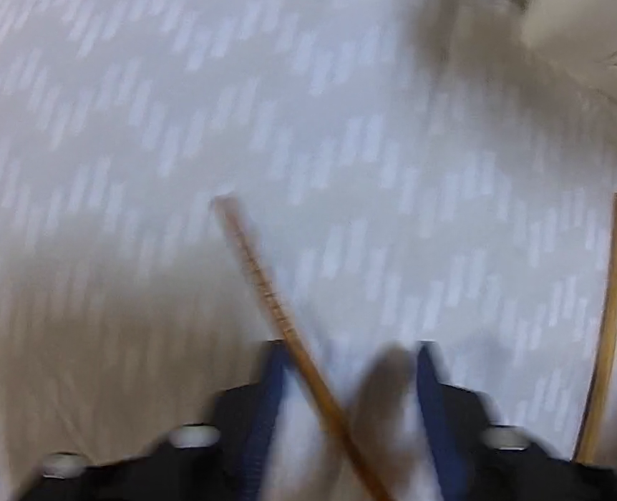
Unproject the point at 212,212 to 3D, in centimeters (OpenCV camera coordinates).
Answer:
(-2.8, -1.1, 12.8)

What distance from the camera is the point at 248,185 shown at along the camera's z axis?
129mm

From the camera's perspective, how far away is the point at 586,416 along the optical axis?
0.138 metres

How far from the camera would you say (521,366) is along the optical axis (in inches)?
5.34

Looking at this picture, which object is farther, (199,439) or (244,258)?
(244,258)

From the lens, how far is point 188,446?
0.077 m

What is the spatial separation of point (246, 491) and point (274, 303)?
2.50 inches

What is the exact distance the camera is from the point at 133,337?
12.4 centimetres

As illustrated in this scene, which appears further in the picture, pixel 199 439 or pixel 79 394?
pixel 79 394

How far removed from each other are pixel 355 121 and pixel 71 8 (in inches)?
4.42

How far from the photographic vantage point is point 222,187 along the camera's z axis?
0.128 meters

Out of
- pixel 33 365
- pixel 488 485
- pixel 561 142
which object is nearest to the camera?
pixel 488 485

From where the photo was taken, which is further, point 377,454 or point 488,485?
point 377,454

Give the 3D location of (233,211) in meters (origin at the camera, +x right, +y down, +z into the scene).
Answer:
(-0.022, -0.011, 0.128)

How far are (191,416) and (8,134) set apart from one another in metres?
0.111

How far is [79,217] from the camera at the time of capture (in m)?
0.123

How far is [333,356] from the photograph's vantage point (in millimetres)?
129

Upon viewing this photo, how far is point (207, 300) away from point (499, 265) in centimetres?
9.4

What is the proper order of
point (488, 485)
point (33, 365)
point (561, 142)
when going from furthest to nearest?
point (561, 142) > point (33, 365) > point (488, 485)

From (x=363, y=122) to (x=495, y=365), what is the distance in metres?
0.091

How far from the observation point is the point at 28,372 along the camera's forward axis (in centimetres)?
11.9

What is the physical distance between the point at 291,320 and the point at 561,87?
133 mm

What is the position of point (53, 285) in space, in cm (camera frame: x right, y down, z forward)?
(-8.0, 1.1, 12.1)
